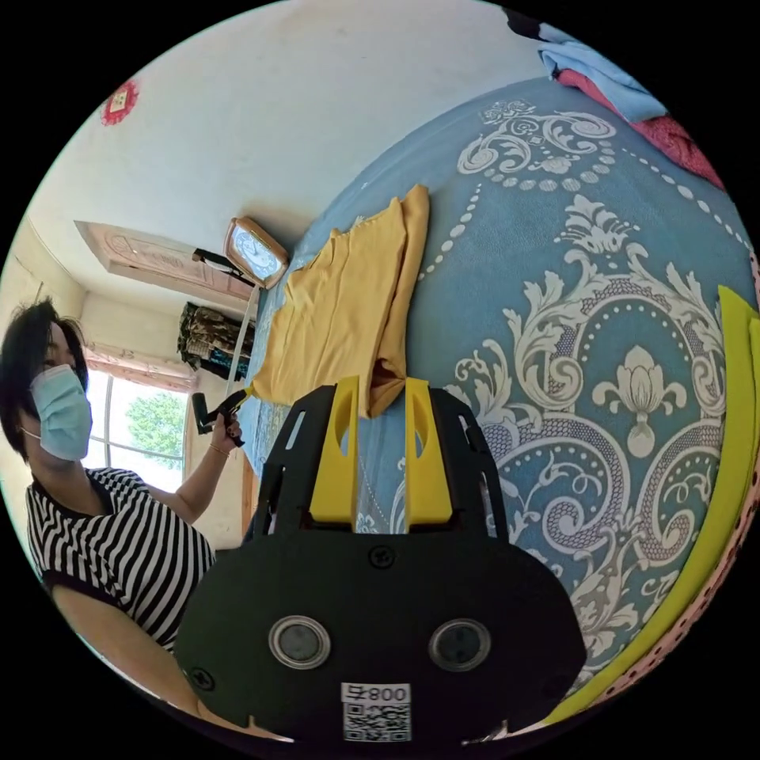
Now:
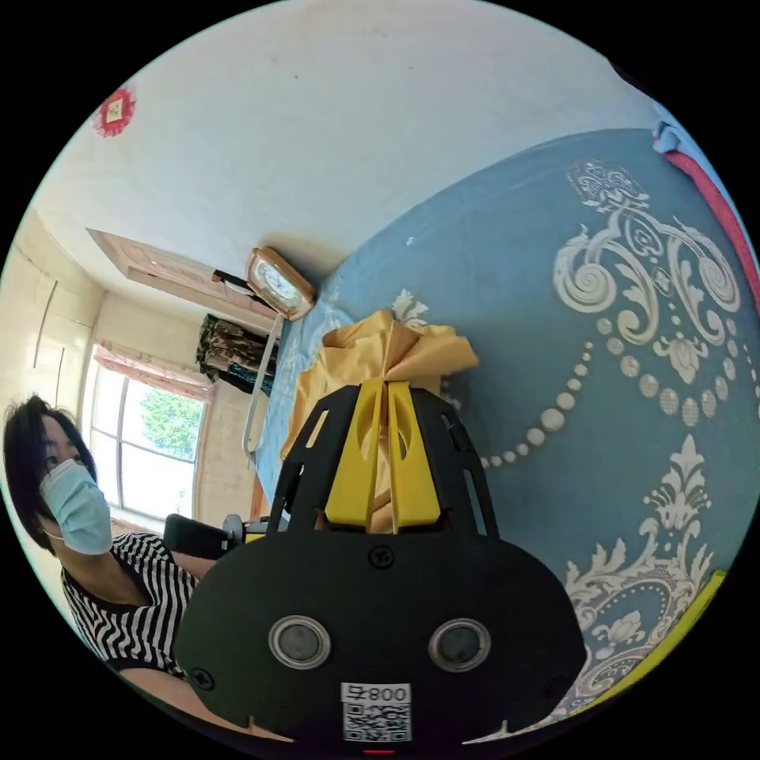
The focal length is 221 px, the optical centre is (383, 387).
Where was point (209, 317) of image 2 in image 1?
[188, 305]
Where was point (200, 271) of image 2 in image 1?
[181, 254]
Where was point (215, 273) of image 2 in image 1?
[196, 252]
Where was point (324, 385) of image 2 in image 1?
[292, 311]
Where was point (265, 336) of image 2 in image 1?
[242, 317]
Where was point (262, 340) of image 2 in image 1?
[240, 322]
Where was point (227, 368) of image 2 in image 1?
[208, 355]
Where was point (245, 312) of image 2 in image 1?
[224, 296]
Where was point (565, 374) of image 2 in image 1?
[465, 204]
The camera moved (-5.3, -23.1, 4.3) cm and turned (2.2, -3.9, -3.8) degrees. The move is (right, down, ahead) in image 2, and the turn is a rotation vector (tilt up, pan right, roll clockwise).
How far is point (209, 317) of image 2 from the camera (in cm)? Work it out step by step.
In image 1: (188, 305)
Lens distortion: too large to triangulate
Estimated depth ≈ 225.0 cm
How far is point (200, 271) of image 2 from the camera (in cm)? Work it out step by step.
In image 1: (181, 254)
Lens distortion: too large to triangulate
Estimated depth ≈ 129.6 cm
